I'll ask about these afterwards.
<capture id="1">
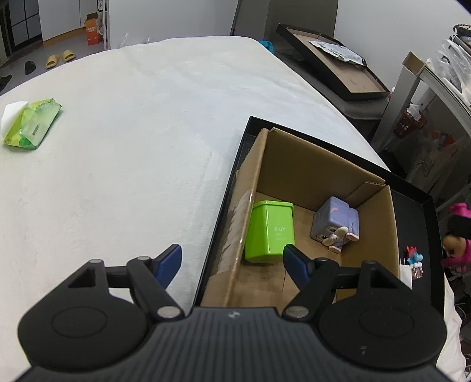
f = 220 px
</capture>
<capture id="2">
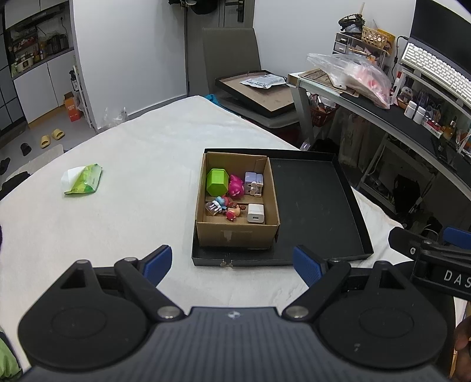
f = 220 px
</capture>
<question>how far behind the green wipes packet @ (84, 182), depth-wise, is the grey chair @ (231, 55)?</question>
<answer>About 483 millimetres</answer>
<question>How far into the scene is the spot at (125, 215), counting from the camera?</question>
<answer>About 483 millimetres</answer>
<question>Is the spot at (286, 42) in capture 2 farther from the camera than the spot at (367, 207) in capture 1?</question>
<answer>Yes</answer>
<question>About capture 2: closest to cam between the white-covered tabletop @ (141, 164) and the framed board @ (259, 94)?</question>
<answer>The white-covered tabletop</answer>
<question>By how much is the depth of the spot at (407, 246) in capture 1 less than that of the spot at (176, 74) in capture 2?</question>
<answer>1400 millimetres</answer>
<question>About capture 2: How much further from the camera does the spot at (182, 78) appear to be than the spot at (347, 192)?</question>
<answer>About 1173 millimetres</answer>
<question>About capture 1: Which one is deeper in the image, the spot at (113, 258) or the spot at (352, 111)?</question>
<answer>The spot at (352, 111)</answer>
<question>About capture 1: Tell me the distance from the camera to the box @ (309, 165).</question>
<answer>About 204 millimetres</answer>
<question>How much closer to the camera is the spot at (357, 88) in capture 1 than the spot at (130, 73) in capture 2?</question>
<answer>803 millimetres</answer>
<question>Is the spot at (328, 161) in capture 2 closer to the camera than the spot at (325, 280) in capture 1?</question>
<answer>No</answer>
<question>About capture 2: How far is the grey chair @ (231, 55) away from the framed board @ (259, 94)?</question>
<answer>About 290 millimetres</answer>
